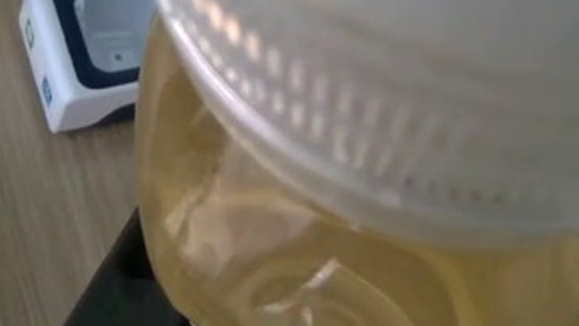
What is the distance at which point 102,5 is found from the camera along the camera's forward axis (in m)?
0.33

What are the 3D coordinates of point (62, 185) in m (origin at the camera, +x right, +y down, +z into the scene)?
(-0.139, 0.014, 0.329)

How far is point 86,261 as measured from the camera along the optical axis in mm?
320

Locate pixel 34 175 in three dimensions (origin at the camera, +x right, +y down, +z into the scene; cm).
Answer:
(-15.4, 0.8, 32.3)

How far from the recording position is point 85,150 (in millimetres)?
344

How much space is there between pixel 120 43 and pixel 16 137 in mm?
86

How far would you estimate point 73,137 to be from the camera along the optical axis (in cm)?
34.3

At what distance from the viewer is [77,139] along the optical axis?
344mm

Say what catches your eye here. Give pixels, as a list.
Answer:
- bottle (408, 290)

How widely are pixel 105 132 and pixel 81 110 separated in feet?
0.10

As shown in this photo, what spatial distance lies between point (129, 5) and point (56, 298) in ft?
0.59

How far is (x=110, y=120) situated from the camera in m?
0.35

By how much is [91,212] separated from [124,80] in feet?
0.28

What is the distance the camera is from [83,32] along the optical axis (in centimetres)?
31.6

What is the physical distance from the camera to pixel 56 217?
32.0cm
